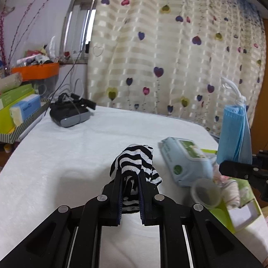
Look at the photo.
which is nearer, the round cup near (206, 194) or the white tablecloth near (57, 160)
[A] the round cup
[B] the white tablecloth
A

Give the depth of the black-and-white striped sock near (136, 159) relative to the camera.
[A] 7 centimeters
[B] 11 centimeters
B

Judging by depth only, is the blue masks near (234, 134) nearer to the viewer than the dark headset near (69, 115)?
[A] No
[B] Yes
B

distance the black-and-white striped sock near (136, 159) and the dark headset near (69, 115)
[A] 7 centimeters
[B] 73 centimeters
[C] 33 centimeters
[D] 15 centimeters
C

